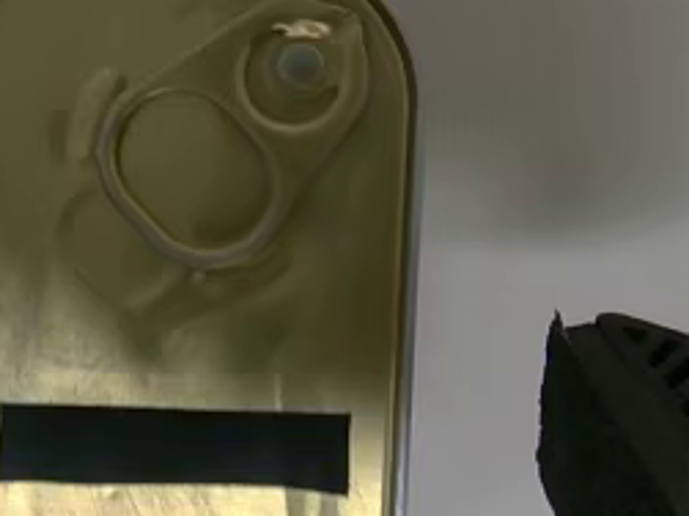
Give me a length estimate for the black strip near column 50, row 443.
The overall length of the black strip near column 50, row 443 works out to 42 mm.
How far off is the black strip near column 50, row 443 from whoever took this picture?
The scene depth at the black strip near column 50, row 443 is 132 mm.
